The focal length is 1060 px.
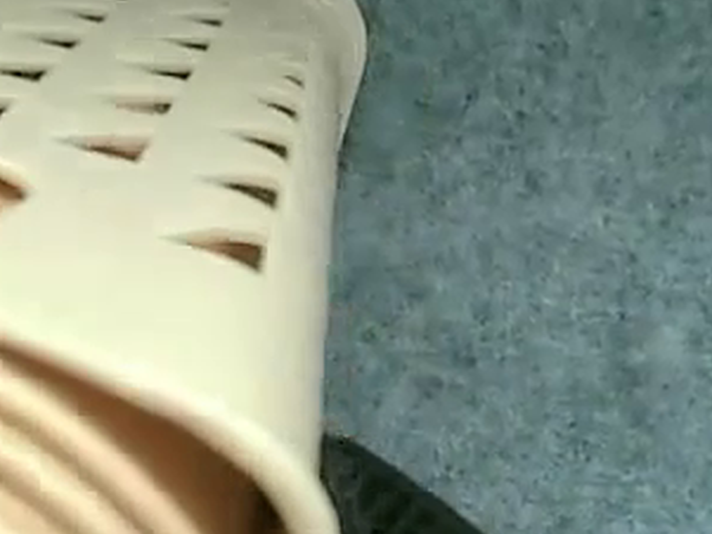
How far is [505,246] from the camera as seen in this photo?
253 mm

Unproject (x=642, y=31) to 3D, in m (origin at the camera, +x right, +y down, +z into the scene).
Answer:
(0.066, -0.054, 0.251)

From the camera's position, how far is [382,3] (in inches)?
9.71

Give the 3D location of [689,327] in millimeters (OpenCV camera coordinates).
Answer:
(79, 14, 257)

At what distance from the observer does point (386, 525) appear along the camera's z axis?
0.113m

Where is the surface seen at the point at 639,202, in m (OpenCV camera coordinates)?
(0.066, -0.015, 0.254)

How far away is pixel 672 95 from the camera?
0.253 meters

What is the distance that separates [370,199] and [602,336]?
6.4 cm

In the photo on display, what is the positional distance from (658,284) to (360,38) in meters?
0.091

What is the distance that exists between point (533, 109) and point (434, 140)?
2.4cm

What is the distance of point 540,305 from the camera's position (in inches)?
10.03

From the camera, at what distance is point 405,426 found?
0.255 metres

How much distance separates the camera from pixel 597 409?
0.257 m

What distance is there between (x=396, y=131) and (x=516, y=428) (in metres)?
0.076

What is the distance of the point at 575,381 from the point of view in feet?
0.842

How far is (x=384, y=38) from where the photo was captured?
24.7 cm
